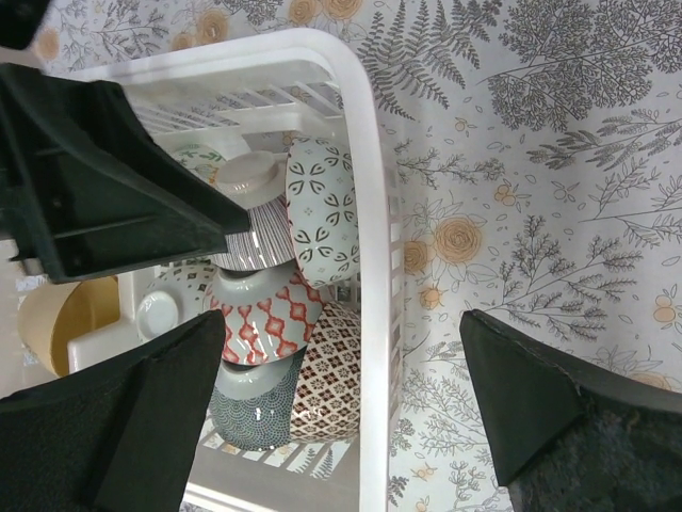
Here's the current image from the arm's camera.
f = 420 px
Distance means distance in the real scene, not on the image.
Straight-line distance, the point at (106,121) to the point at (391,324): 8.0 inches.
The camera's distance to the point at (362,100) comes out to 8.7 inches.
Seen from the camera, the point at (132,468) lies at a depth of 3.4 inches.
The point at (384,265) and the point at (132,468) sit about 6.4 inches from each other.
The distance from the camera to the point at (391,324) is 9.2 inches.
Checking the point at (106,121) against the point at (551,107), the one with less depth is the point at (106,121).
Going straight from the point at (274,488) to the point at (362,100) covers 10.4 inches.
